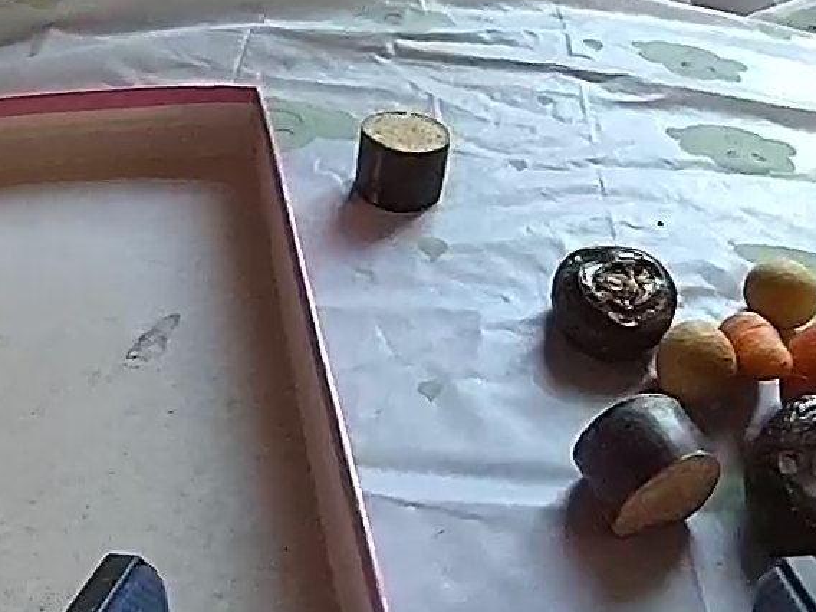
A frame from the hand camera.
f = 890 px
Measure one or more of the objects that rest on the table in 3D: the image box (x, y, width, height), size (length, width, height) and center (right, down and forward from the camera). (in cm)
- dark eggplant piece: [573, 392, 148, 144]; [3.0, 2.7, 2.7]; [6.3, 4.4, 22.7] cm

